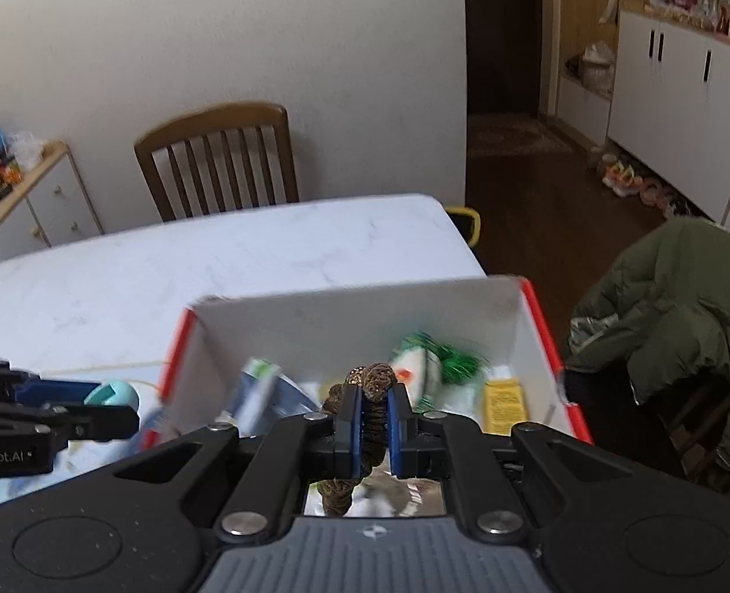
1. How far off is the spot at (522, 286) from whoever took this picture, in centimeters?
32.7 cm
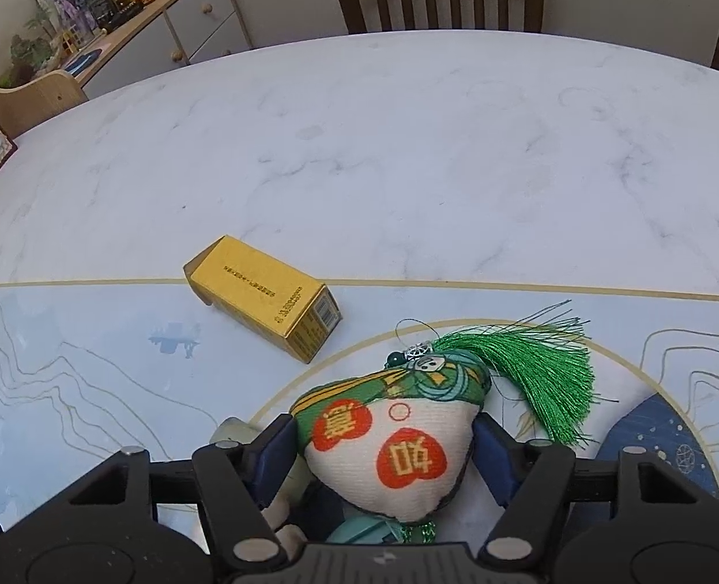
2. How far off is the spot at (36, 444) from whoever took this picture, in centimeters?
21.0 cm
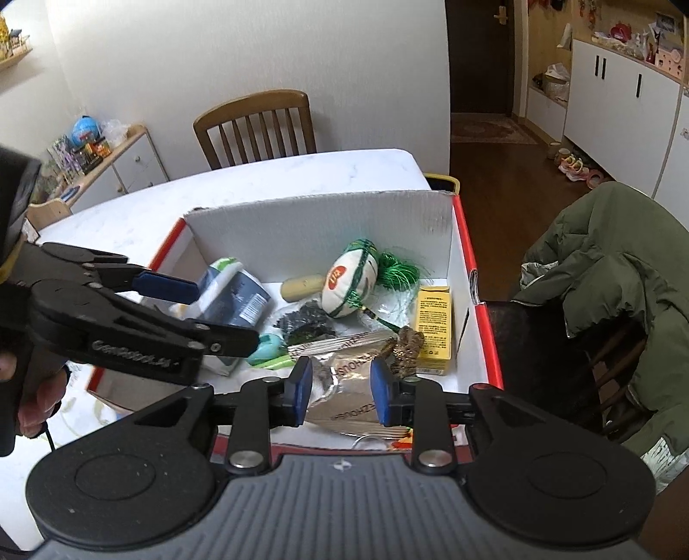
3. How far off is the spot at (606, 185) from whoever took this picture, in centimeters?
41.0 cm
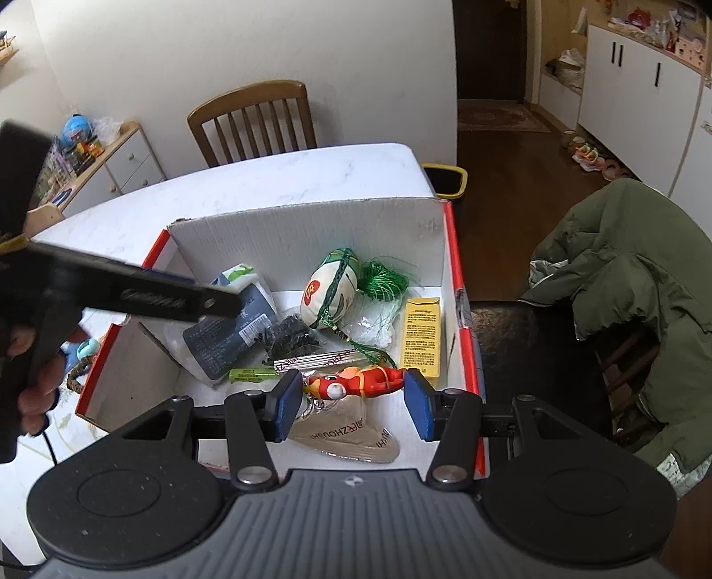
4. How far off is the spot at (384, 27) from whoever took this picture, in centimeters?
85.7 cm
